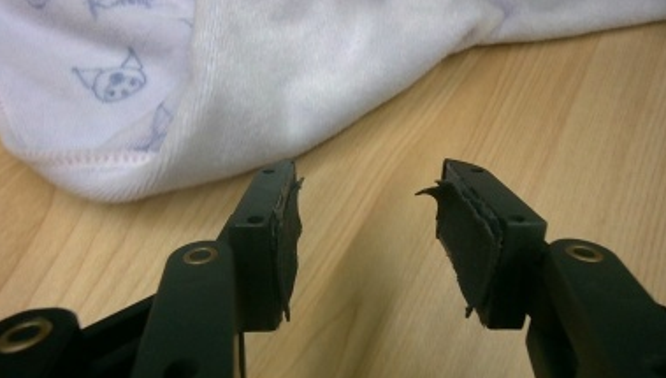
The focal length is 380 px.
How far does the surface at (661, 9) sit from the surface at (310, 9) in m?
Straight line: 0.178 meters.

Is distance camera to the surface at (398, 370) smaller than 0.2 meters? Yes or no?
yes

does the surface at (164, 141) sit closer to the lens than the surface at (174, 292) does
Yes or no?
no

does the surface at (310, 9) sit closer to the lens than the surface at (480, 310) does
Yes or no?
no

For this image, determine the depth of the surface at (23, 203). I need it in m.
Depth: 0.143 meters.

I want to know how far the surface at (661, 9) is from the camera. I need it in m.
That's 0.188 meters.

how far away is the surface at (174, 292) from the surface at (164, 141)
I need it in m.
Around 0.080 meters, point to point.

